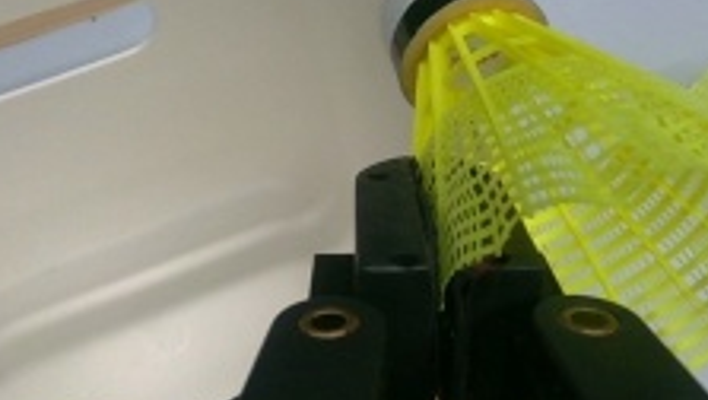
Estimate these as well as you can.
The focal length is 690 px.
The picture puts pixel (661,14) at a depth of 0.327 m.
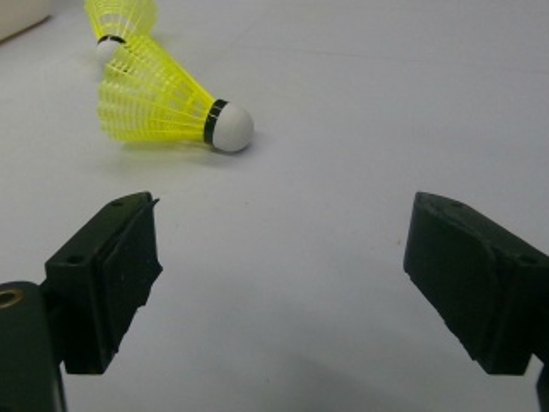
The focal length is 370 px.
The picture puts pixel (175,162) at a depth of 0.214 m.
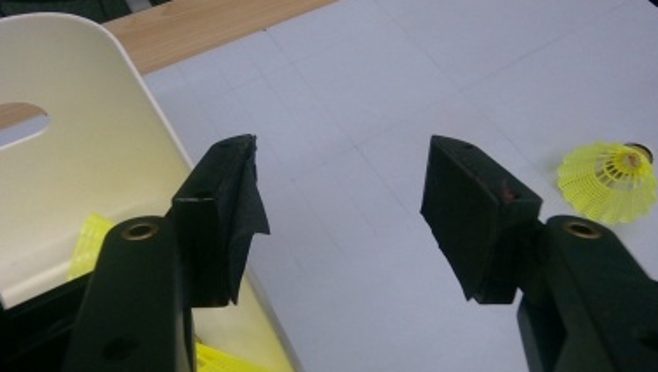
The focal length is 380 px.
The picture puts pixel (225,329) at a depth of 0.238 m.
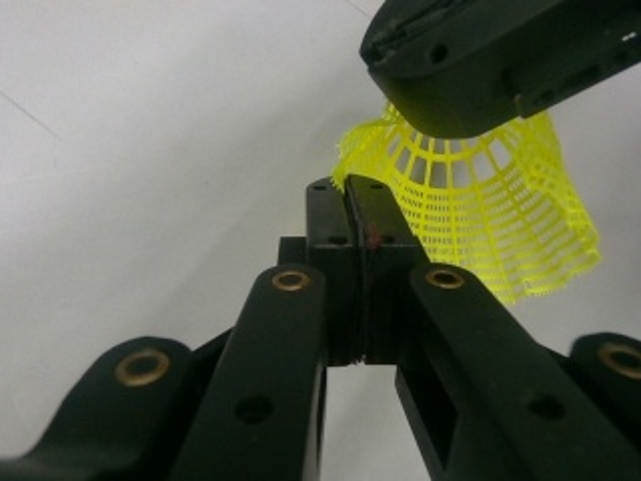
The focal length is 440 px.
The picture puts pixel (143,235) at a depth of 0.133 m.
